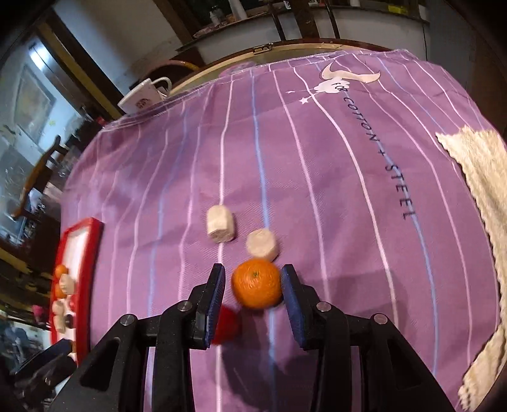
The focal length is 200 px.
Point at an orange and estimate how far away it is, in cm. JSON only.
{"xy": [256, 279], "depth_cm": 12.1}
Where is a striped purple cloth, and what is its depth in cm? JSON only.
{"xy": [319, 151], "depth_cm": 17.4}
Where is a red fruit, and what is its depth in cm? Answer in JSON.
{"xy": [227, 326], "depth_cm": 11.9}
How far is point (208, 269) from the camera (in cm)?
16.5
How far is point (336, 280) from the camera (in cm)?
12.2
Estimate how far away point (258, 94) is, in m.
0.275
